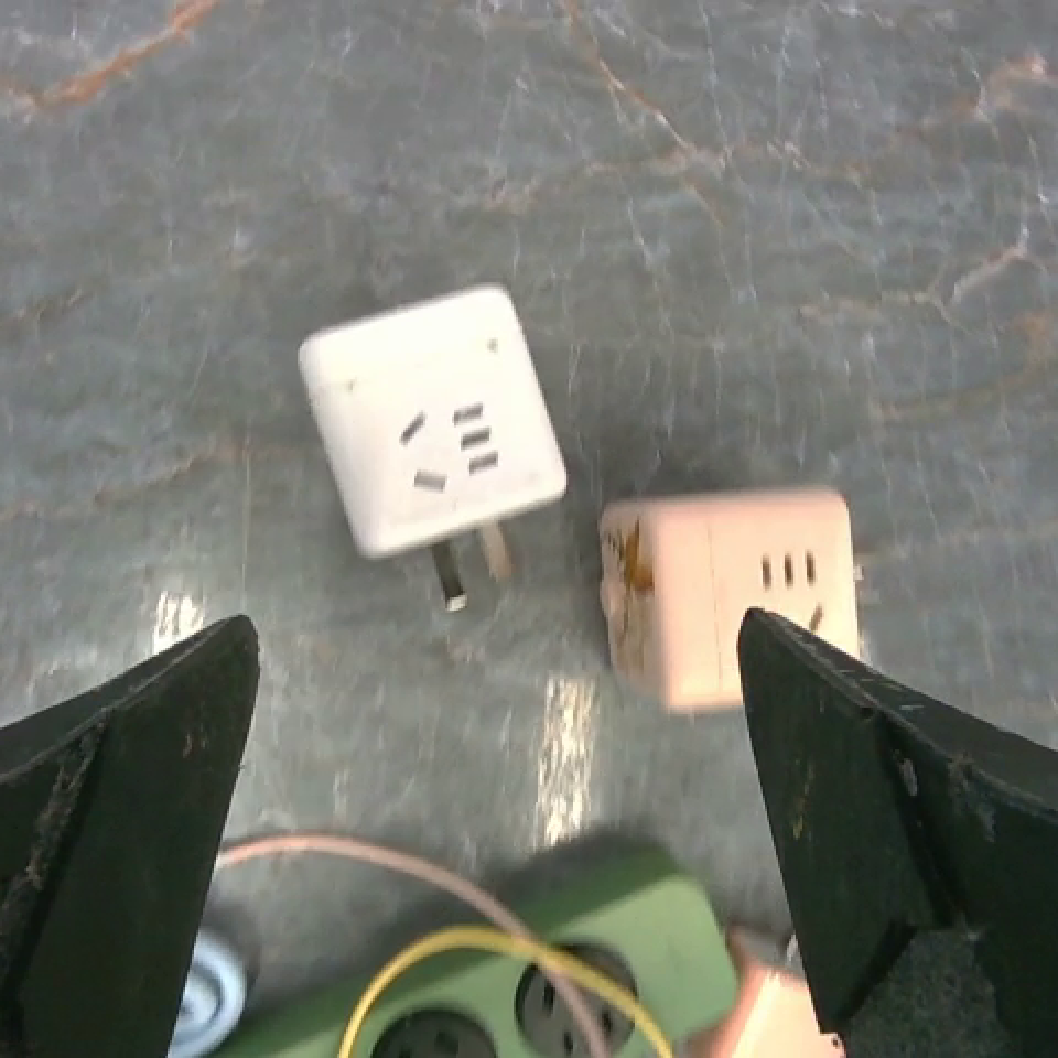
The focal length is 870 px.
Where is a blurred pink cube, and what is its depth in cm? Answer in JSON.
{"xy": [726, 598], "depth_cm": 22.8}
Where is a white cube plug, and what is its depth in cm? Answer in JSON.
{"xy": [433, 422], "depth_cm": 21.6}
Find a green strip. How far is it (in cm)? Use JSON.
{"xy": [516, 995], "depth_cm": 24.9}
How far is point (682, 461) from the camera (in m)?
0.286
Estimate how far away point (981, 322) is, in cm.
30.3
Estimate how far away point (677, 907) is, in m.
0.256
